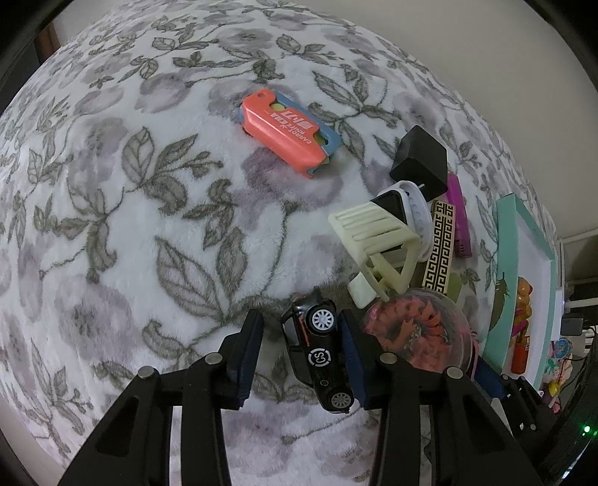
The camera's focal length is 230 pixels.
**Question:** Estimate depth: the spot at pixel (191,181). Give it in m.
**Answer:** around 0.124 m

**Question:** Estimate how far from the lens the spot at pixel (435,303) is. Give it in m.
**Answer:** around 0.108 m

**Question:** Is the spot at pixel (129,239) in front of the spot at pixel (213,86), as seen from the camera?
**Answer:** yes

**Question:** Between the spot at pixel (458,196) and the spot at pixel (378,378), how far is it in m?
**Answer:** around 0.181 m

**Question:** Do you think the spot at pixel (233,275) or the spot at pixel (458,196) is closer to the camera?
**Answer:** the spot at pixel (233,275)

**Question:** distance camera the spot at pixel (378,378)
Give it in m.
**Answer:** around 0.070 m

